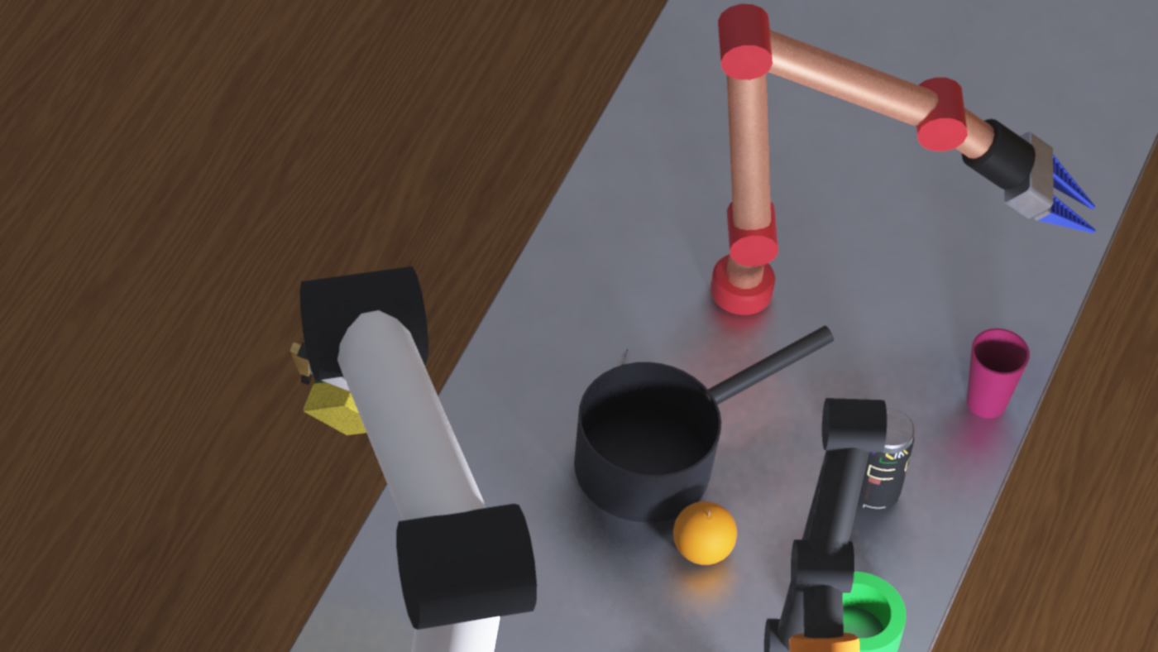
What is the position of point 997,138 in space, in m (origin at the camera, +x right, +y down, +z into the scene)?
(0.497, -0.223, 4.351)

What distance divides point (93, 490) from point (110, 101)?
29.97 inches

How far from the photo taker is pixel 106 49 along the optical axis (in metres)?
5.899

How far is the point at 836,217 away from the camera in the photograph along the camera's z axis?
466.2cm

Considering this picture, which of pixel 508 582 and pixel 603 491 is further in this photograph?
pixel 603 491

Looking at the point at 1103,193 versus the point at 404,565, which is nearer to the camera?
the point at 404,565

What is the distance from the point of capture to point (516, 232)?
18.800ft

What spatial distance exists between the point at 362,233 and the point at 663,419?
4.485 ft

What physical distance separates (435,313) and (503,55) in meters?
0.550

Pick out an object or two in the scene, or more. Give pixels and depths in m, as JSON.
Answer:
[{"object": "pot", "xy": [660, 432], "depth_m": 4.422}]

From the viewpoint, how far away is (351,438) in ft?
17.904

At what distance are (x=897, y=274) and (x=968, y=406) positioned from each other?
220mm

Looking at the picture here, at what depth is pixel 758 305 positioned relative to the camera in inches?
178.73

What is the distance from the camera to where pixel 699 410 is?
4.388 m

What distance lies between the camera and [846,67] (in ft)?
13.945

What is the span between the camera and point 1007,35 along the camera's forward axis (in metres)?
4.884

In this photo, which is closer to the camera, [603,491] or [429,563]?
[429,563]

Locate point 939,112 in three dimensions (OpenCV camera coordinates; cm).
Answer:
(42.3, -25.1, 430.0)
